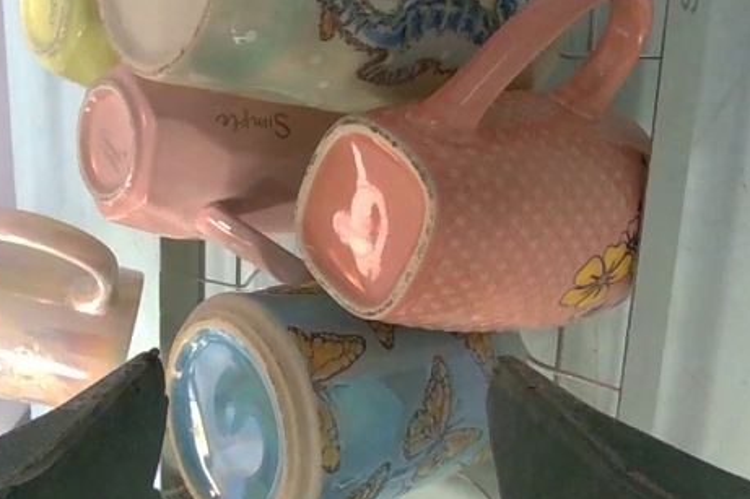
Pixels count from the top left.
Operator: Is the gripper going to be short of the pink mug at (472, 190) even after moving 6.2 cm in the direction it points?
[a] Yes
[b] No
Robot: [b] No
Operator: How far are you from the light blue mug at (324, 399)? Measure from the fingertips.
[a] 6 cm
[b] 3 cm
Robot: [a] 6 cm
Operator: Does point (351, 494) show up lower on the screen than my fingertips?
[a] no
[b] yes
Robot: [b] yes
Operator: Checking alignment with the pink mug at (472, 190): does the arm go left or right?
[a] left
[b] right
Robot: [b] right
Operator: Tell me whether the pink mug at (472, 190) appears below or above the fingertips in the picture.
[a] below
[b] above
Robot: [b] above
